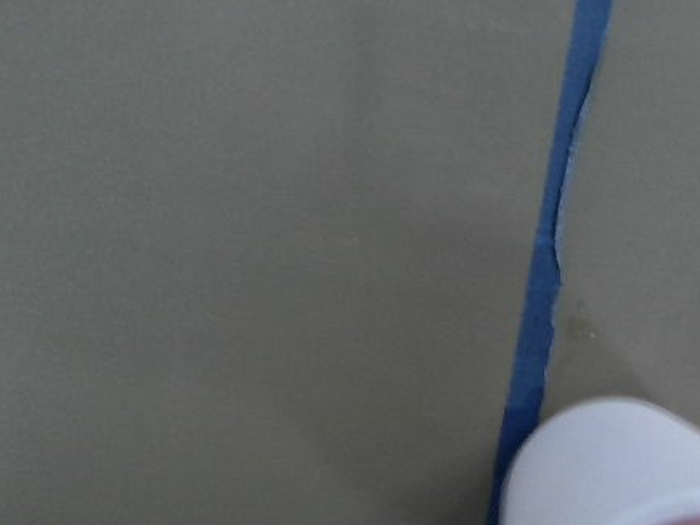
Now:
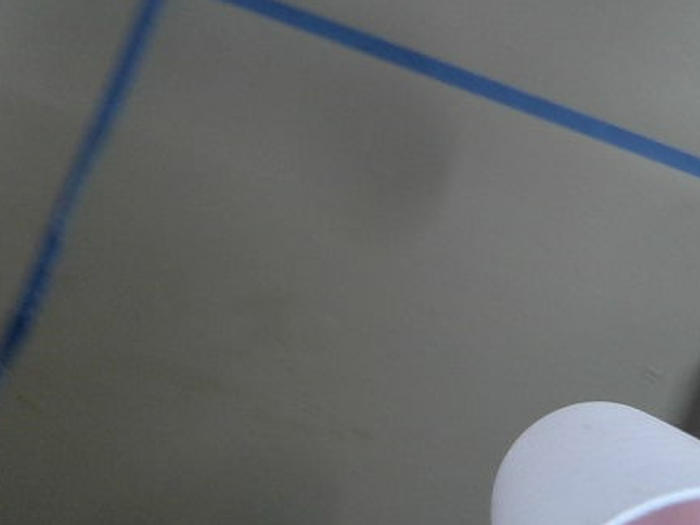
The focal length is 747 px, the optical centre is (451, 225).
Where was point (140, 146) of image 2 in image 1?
[671, 84]
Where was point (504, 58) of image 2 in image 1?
out of view
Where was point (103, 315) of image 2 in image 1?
[660, 384]
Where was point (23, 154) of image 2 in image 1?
[477, 135]
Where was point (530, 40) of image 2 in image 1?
out of view
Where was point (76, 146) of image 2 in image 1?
[564, 104]
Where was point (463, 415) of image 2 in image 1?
out of view
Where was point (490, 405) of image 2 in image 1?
out of view
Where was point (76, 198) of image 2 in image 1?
[579, 193]
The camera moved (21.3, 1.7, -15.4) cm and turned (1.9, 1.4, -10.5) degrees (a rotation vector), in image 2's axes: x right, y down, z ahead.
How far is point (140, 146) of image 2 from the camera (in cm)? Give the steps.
In image 1: (671, 84)
Lens distortion: small
Corrected for the turn = (671, 84) rotated by (-1.9, -1.4, 10.5) degrees = (670, 150)
Shift in x = 670 - 140 = 530 px
Pixels from centre = 670 - 451 = 219 px
Depth = (focal length * move right - pixels from centre * move ahead) / shift = (747 * 21.3 - 219 * (-15.4)) / 530 = (15911.1 - (-3372.6)) / 530 = 19283.7 / 530 = 36.4 cm
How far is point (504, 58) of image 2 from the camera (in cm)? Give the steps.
In image 1: out of view, so can't triangulate
Estimated depth ≈ 37.4 cm
